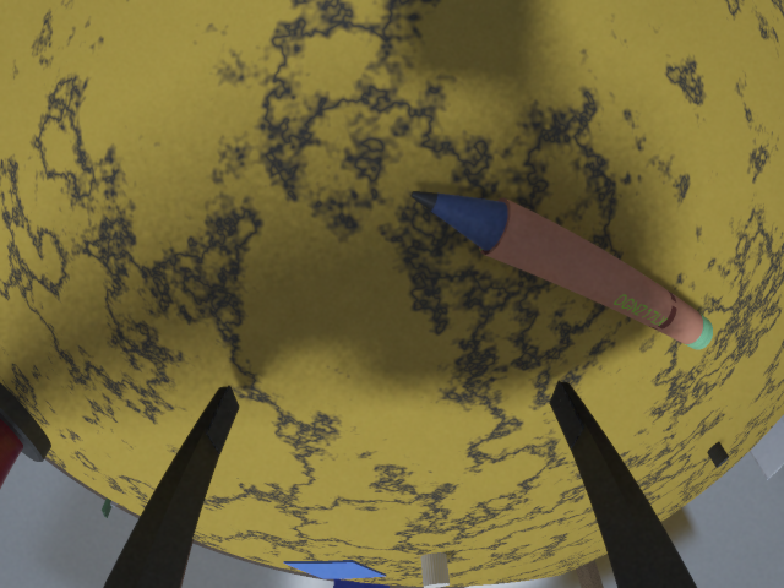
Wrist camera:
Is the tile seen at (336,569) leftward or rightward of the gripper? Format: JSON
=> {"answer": "left"}
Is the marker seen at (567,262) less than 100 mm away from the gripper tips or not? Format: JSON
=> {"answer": true}
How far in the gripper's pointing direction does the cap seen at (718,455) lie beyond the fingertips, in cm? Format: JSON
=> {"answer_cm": 0.7}
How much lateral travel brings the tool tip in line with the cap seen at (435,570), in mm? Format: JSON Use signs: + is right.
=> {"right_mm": 35}
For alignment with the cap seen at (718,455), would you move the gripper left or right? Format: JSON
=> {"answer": "right"}
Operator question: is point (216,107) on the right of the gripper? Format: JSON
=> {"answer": false}
